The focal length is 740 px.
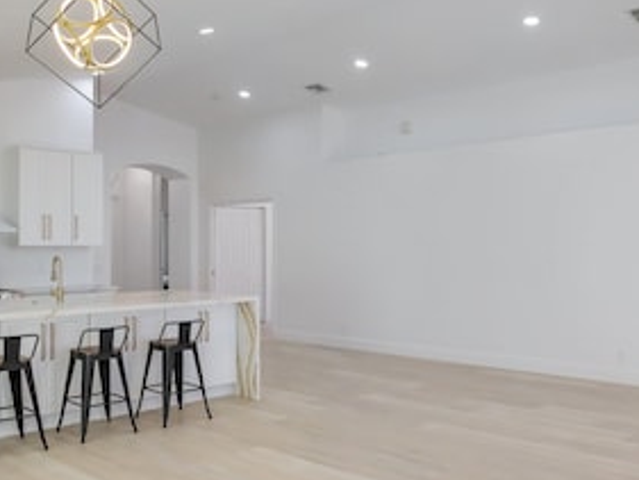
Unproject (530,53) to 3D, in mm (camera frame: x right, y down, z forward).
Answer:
(2092, -1842, 7433)

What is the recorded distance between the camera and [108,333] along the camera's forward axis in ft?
16.5

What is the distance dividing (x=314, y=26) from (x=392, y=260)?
2.98m

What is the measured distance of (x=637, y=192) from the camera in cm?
686

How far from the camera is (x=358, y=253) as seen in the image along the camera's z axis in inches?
364

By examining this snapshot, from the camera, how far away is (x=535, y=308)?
7.57 m

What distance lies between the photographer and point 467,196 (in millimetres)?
8111

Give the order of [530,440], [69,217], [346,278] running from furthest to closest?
[346,278] → [69,217] → [530,440]

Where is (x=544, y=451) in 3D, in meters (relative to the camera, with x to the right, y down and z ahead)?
(1.42, 1.34, 4.69)

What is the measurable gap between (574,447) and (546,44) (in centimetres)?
402

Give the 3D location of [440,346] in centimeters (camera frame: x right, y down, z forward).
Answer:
(136, 121, 838)

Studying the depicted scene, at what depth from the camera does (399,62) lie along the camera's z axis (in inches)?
315

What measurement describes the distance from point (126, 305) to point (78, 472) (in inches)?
50.2

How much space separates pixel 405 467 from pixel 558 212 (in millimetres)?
3937

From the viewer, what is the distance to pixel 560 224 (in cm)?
738

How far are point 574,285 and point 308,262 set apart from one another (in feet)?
12.1

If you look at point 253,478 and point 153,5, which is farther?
point 153,5

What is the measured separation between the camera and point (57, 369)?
17.2ft

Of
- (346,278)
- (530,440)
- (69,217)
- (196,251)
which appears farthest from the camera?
(196,251)

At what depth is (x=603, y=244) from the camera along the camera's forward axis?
7093 mm

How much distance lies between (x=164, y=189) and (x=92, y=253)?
184 inches

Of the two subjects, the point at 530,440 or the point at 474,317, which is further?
the point at 474,317

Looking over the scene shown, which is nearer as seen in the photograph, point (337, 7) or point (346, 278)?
point (337, 7)
